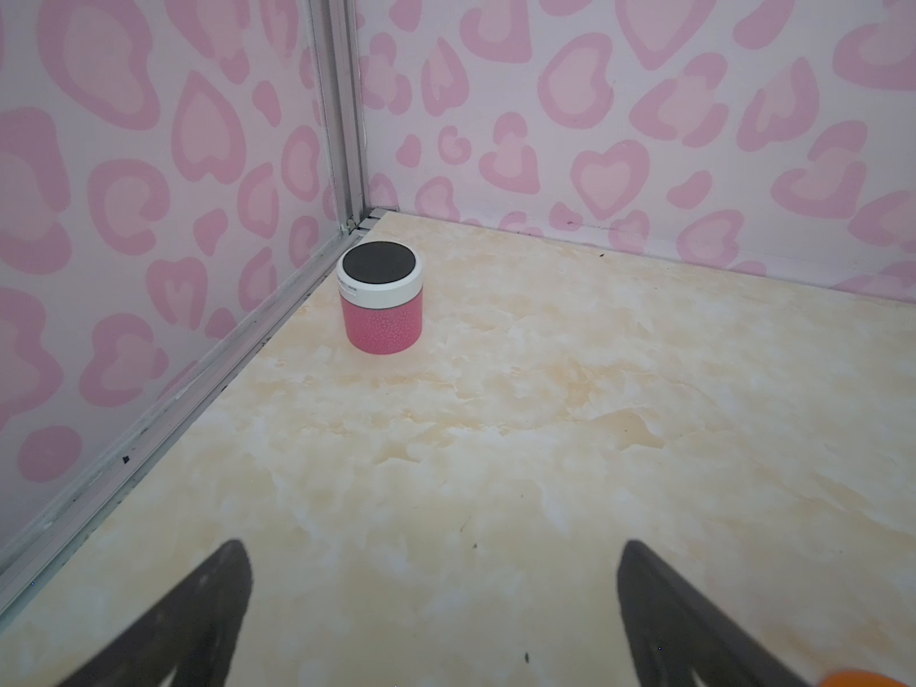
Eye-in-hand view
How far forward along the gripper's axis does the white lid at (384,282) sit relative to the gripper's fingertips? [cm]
about 18.6 centimetres
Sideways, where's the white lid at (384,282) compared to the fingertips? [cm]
2.7 centimetres left
